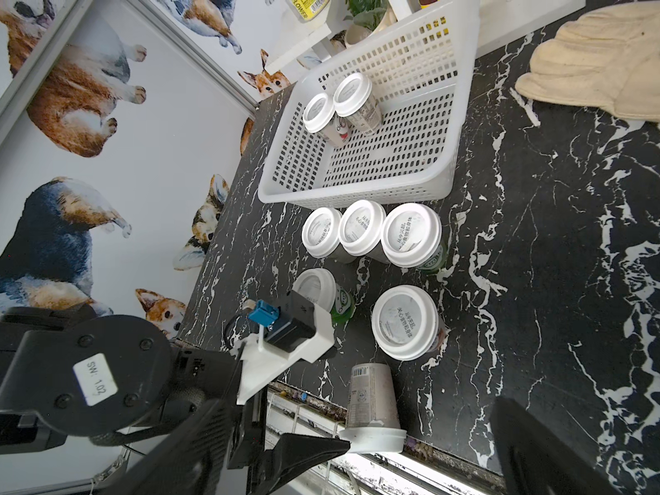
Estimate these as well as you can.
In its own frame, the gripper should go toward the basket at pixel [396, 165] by 0.06 metres right and 0.00 metres up.
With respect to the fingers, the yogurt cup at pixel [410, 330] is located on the right.
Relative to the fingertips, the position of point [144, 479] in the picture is lower.
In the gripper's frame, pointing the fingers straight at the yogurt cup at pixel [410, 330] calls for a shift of 0.05 metres right and 0.10 metres down.
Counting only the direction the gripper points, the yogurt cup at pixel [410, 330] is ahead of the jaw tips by 0.16 metres.
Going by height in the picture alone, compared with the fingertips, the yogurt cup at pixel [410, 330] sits higher.
